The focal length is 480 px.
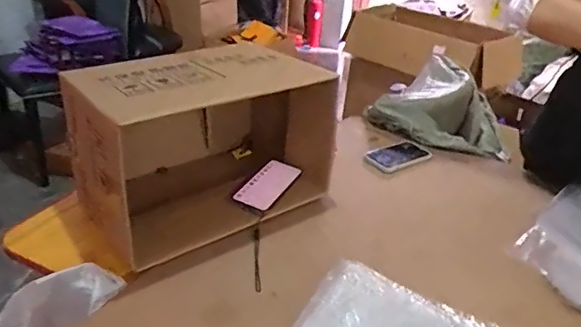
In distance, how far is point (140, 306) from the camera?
0.69 metres

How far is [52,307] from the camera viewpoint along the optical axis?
0.72m

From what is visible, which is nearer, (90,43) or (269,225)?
(269,225)

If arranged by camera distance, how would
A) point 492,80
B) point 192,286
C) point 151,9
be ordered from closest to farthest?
point 192,286 → point 151,9 → point 492,80

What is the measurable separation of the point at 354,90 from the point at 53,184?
1657 mm

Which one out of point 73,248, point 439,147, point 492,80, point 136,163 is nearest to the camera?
point 73,248

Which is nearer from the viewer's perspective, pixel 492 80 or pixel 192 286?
pixel 192 286

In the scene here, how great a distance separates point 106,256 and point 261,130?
45.4cm

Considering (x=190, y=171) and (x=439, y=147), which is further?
(x=439, y=147)

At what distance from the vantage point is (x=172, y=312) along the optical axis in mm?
706

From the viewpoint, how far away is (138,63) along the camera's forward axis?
86.5 centimetres

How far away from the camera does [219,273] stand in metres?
0.74

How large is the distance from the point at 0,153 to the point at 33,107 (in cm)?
29.1

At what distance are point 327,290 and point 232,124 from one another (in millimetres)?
490

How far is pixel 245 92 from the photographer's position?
753 mm

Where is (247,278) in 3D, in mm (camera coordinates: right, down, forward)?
(-66, 175, 740)

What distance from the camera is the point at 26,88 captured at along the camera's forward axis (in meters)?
2.05

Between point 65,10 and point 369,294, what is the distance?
2269 mm

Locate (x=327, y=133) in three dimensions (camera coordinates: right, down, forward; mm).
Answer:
(75, -60, 974)

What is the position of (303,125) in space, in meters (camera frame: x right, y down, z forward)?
(0.025, -0.075, 0.962)

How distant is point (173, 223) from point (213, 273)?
13.0cm

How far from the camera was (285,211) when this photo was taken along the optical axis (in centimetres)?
90.5

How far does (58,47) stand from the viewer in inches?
91.33
